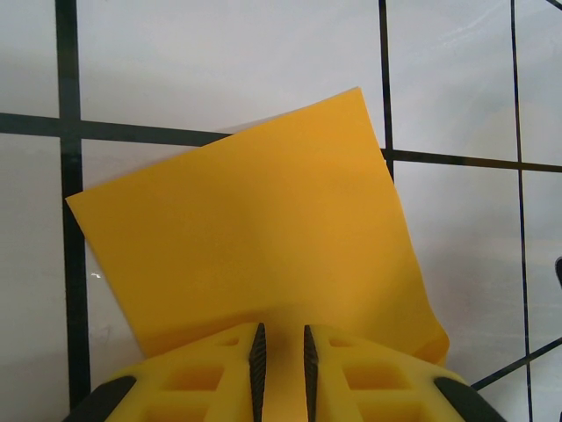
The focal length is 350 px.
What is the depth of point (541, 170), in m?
0.19
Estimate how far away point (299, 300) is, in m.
0.10
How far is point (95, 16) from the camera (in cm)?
7.7
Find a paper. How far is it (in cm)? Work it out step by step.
Pixel: (274, 224)
Endpoints: (213, 143), (303, 380)
Size in the image = √((303 − 213)² + (380 − 143)²) = 254 px
Actual size ≈ 7.4 cm
Depth = focal length × actual size / size in the image = 350 × 7.4 / 254 = 10.2 cm
